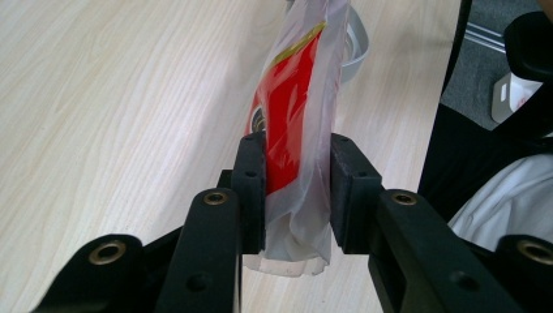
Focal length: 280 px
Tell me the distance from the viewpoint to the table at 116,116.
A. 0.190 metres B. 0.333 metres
B

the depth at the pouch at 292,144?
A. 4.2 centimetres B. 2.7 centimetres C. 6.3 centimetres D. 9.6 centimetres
D

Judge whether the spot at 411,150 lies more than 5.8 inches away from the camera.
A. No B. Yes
B

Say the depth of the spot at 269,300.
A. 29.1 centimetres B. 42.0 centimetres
A

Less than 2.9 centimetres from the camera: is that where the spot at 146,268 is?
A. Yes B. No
B

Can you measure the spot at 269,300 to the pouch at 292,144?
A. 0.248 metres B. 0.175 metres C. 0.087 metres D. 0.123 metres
A

